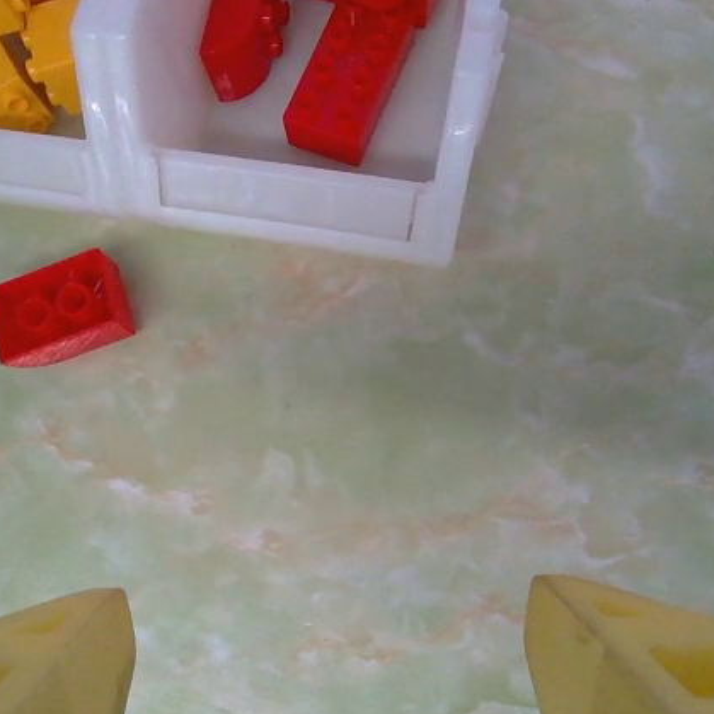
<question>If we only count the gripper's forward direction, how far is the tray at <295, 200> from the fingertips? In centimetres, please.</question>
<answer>That'd be 16.1 centimetres.</answer>
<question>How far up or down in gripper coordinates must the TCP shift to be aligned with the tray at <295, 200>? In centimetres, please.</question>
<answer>Move the gripper 2.4 centimetres up.</answer>
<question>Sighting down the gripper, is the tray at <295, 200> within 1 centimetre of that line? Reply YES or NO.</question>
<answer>NO</answer>
